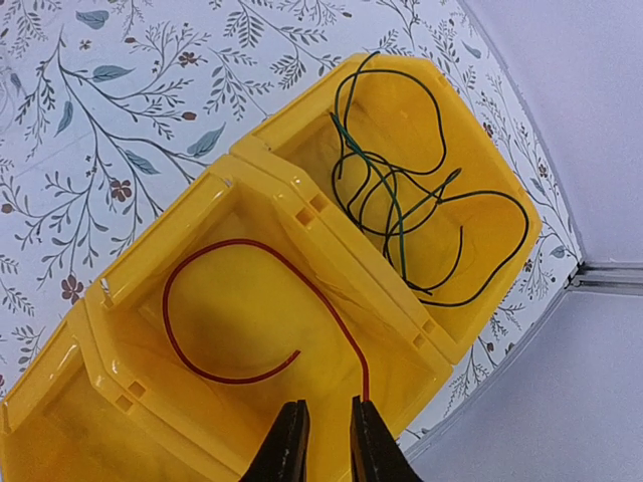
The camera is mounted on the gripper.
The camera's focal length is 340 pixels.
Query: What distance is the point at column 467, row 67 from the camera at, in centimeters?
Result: 29.5 cm.
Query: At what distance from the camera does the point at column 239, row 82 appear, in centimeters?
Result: 22.5 cm.
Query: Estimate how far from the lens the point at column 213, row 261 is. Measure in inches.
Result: 8.4 in.
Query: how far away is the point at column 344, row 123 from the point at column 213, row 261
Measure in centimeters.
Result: 12.2 cm.
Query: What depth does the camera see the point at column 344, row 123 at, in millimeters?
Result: 210 mm.
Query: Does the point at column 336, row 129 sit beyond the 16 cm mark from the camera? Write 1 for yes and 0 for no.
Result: 1
